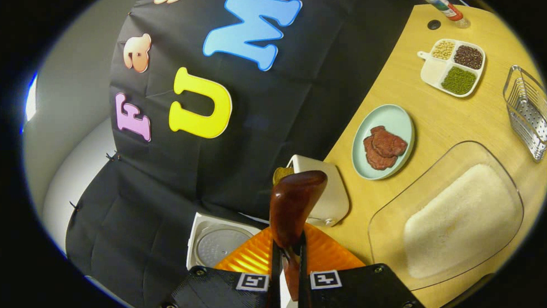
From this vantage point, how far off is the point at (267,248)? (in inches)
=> Close to 3.9 inches.
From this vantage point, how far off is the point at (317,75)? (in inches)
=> Close to 22.4 inches.
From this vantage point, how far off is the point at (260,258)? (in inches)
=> Close to 3.4 inches.
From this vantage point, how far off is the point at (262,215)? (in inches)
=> Close to 39.8 inches.
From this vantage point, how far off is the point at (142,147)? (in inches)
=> Close to 34.4 inches.
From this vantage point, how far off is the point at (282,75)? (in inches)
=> Close to 23.2 inches.
